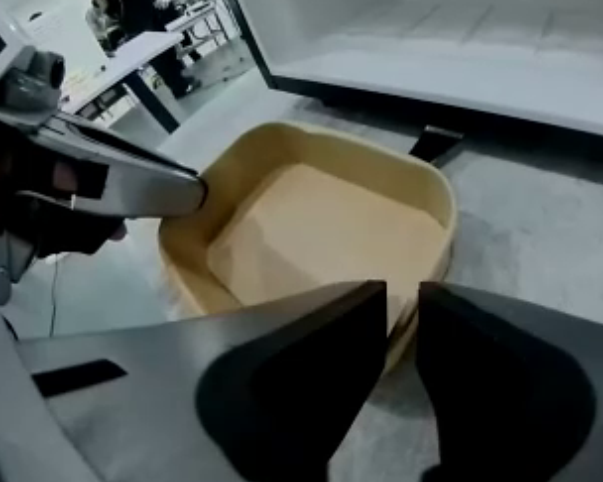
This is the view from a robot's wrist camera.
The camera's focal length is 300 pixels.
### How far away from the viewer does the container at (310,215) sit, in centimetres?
approximately 19.9 cm

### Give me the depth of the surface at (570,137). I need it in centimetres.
approximately 11.8 cm

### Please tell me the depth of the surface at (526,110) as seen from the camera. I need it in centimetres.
approximately 12.5 cm

